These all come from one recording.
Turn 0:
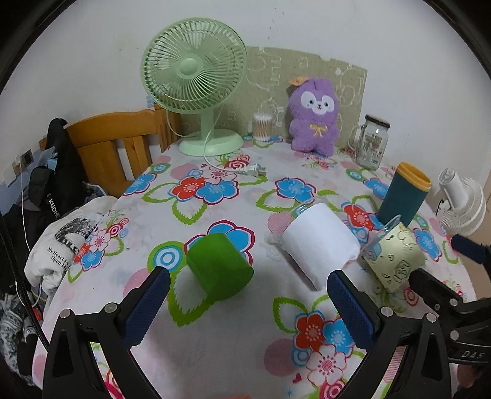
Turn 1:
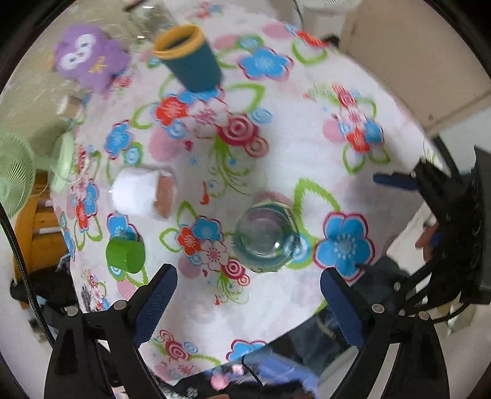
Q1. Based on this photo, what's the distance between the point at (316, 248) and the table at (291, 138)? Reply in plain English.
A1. Roughly 14.4 cm.

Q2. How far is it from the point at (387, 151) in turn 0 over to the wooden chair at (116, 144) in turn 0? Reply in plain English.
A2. I'd say 101.3 cm.

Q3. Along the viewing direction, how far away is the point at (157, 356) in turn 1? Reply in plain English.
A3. Estimated at 27.6 cm.

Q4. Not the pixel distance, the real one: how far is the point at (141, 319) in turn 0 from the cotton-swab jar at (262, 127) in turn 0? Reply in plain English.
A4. Looks like 52.2 cm.

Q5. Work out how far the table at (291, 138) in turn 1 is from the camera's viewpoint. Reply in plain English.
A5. Maybe 22.4 cm.

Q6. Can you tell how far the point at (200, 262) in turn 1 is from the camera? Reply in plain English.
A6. I'd say 25.1 cm.

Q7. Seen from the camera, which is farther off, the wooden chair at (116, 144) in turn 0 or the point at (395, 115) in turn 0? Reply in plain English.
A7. The wooden chair at (116, 144) in turn 0 is deeper.

